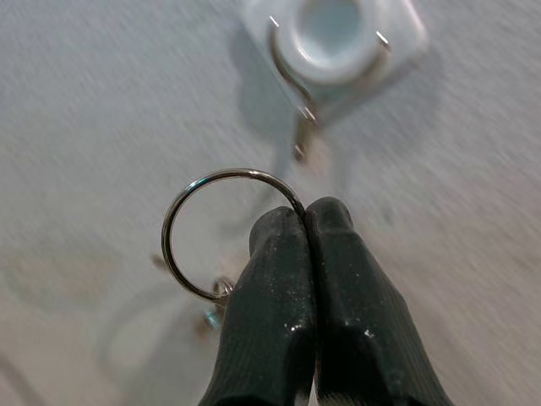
what's the real distance the spot at (460, 63) to the spot at (342, 296)
68 mm.
dist the spot at (312, 153) to the spot at (409, 82)?
33 mm.
Compute the depth of the spot at (108, 244) in camera coordinates.
144 mm.
Quick check: how far is the spot at (266, 90) from the spot at (108, 244)?
94 mm.
